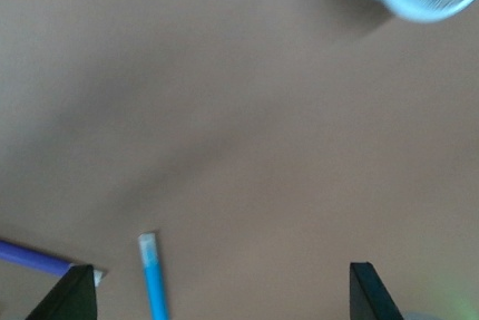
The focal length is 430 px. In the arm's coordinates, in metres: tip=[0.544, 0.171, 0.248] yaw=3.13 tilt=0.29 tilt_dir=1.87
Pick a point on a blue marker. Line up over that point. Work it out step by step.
Blue marker: at (148, 241)
Spot straight below the gripper: (211, 76)
Error right in the image ≈ -0.074 m
Error up in the image ≈ -0.176 m
Image right, in the arm's axes = (cos(yaw), sin(yaw)) = (cos(3.13), sin(3.13)) = (-1.000, 0.012)
Image up, in the arm's axes = (-sin(yaw), cos(yaw)) = (-0.012, -1.000)
Move = error right × image right + error up × image up = -0.074 × (-1.000, 0.012) + (-0.176) × (-0.012, -1.000) = (0.076, 0.175) m
Target = tip + move = (0.544, 0.171) + (0.076, 0.175) = (0.620, 0.346) m
Distance to move = √(0.076² + 0.175²) = 0.191 m
Lined up already (within 0.02 m)? 0.191 ≥ 0.02, so no
